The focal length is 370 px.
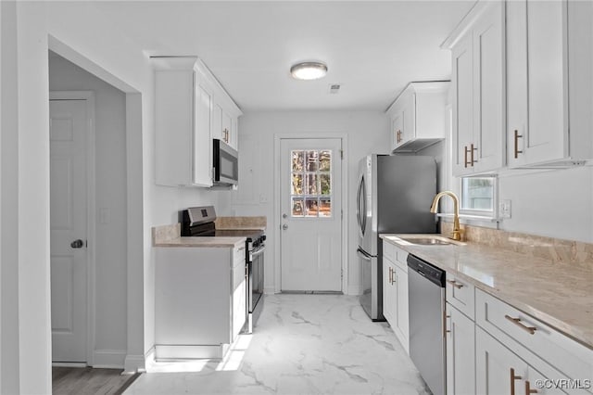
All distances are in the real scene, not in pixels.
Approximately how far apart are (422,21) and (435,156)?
1.86 meters

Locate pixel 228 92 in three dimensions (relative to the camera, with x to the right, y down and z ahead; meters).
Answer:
(-0.71, -1.10, 3.82)

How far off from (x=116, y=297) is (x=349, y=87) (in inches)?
109

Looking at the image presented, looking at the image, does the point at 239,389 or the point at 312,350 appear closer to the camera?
the point at 239,389

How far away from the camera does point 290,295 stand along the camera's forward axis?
465 cm

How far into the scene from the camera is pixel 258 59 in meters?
2.90

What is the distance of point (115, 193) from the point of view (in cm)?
270

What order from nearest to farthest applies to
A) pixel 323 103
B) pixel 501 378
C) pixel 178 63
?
pixel 501 378 < pixel 178 63 < pixel 323 103

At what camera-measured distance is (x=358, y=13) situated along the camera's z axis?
85.2 inches

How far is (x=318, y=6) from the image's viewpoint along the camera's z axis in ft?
6.88

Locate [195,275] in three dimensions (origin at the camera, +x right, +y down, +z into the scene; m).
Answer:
(-0.78, 0.61, 2.83)

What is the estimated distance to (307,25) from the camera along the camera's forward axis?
7.61 feet

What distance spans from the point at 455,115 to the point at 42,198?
2408 mm

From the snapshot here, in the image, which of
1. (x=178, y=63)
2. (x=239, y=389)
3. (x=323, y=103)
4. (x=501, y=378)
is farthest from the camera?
(x=323, y=103)

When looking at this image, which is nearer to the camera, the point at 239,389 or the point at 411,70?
the point at 239,389

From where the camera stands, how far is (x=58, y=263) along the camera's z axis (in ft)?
8.95

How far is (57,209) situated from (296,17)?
2185mm

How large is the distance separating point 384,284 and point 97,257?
8.25 feet

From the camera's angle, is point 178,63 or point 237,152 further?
point 237,152

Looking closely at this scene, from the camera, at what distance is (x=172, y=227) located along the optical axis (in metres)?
3.15

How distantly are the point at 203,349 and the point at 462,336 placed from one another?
193 cm

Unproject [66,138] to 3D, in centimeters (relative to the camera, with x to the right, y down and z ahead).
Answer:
(-172, -44, 273)

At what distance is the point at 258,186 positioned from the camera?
478cm
